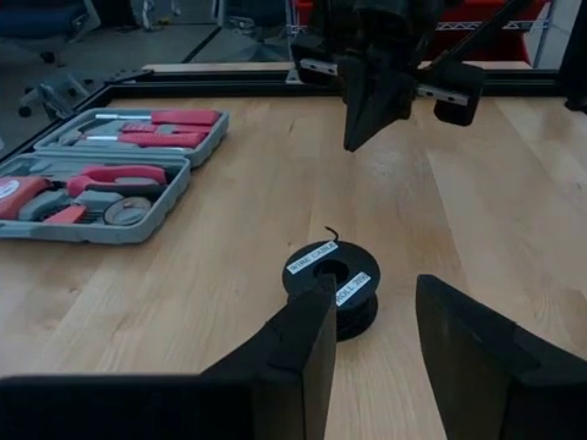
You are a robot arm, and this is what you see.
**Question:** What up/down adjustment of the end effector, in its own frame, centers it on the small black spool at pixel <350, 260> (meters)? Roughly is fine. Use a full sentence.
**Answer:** The gripper's vertical error to the small black spool at pixel <350, 260>, expressed in its own frame, is 0.07 m down.

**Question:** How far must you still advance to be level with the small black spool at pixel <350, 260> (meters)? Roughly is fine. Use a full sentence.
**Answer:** Projected onto the approach axis, the distance from the fingertips to the small black spool at pixel <350, 260> comes to 0.16 m.

